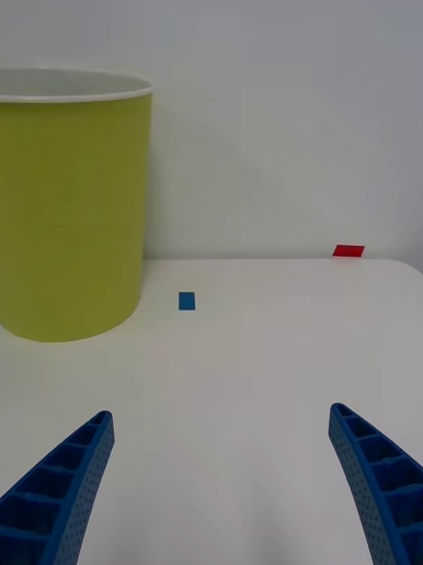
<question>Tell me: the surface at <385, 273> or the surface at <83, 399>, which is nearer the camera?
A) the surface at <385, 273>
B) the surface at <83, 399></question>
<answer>B</answer>
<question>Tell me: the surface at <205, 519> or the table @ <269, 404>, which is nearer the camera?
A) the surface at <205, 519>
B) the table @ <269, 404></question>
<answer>A</answer>
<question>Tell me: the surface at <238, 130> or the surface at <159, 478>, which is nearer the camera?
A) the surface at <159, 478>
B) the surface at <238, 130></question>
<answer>A</answer>
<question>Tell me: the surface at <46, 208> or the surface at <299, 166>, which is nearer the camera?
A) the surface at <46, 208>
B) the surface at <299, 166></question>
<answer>A</answer>
